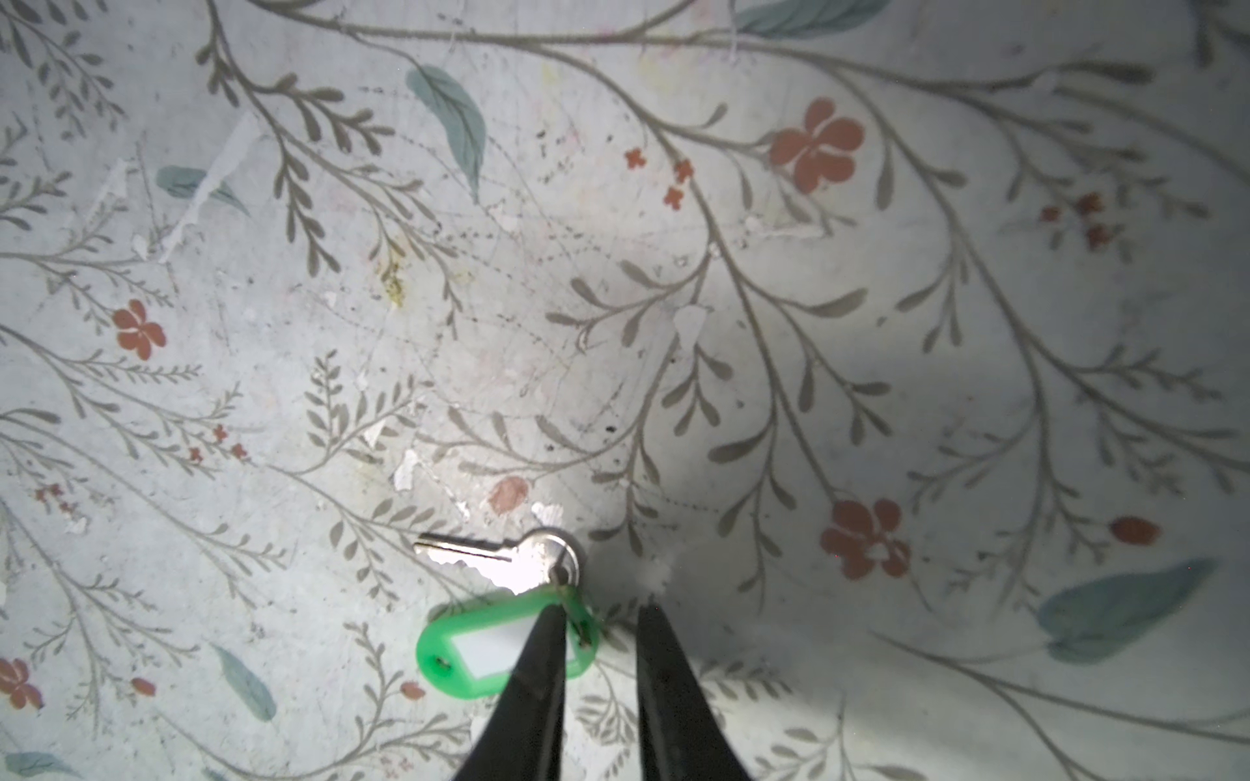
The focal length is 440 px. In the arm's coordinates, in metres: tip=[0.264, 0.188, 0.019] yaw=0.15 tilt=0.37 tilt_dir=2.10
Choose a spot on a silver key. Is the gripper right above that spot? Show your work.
Silver key: at (531, 562)
Spot straight below the gripper: (603, 600)
Offset right in the picture ≈ -0.018 m
Offset up in the picture ≈ 0.008 m
Picture right, in the arm's axes = (cos(yaw), sin(yaw)) = (cos(0.15), sin(0.15)) = (0.989, 0.149)
Picture up, in the arm's axes = (-sin(yaw), cos(yaw)) = (-0.149, 0.989)
Move = offset right × picture right + offset up × picture up = -0.018 × (0.989, 0.149) + 0.008 × (-0.149, 0.989) = (-0.019, 0.005) m
Goal = tip + move = (0.264, 0.188) + (-0.019, 0.005) = (0.245, 0.193) m
Distance to move = √((-0.019)² + 0.005²) = 0.01965 m
Lined up (within 0.02 m)? 0.01965 < 0.02, so yes
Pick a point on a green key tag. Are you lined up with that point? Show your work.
Green key tag: at (471, 646)
Spot straight below the gripper: (603, 600)
Offset right in the picture ≈ -0.033 m
Offset up in the picture ≈ -0.013 m
Picture right, in the arm's axes = (cos(yaw), sin(yaw)) = (cos(0.15), sin(0.15)) = (0.989, 0.149)
Picture up, in the arm's axes = (-sin(yaw), cos(yaw)) = (-0.149, 0.989)
Move = offset right × picture right + offset up × picture up = -0.033 × (0.989, 0.149) + (-0.013) × (-0.149, 0.989) = (-0.031, -0.018) m
Goal = tip + move = (0.264, 0.188) + (-0.031, -0.018) = (0.233, 0.170) m
Distance to move = √((-0.031)² + (-0.018)²) = 0.036 m
Lined up (within 0.02 m)? 0.036 ≥ 0.02, so no
